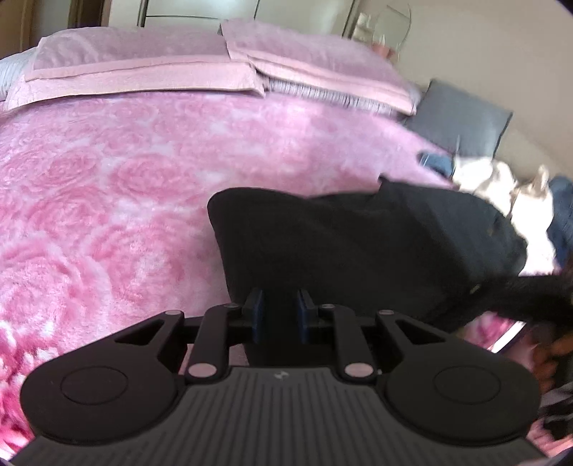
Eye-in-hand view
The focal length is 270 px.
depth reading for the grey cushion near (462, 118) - 0.815m
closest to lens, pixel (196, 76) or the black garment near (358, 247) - the black garment near (358, 247)
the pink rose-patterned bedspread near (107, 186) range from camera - 0.282m
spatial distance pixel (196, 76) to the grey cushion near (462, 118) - 0.961m
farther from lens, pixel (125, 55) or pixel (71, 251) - pixel (125, 55)
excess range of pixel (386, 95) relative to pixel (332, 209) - 0.595m
